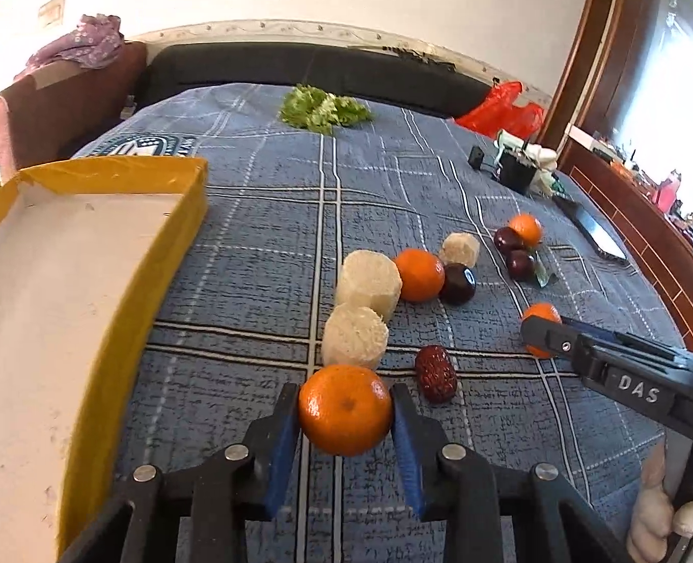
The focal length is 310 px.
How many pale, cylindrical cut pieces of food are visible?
Three pieces.

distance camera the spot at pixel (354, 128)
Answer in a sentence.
The depth of the spot at pixel (354, 128) is 43.9 cm.

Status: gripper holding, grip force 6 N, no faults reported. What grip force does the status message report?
The reported grip force is 6 N.

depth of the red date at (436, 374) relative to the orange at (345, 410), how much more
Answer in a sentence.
The depth gap between the orange at (345, 410) and the farther red date at (436, 374) is 5.0 cm.

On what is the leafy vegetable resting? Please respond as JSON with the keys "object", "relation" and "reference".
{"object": "leafy vegetable", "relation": "on", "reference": "blue cloth"}

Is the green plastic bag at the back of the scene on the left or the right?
The plastic bag is red; right.

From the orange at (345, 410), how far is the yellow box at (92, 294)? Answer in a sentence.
The orange at (345, 410) and the yellow box at (92, 294) sit about 17.0 cm from each other.

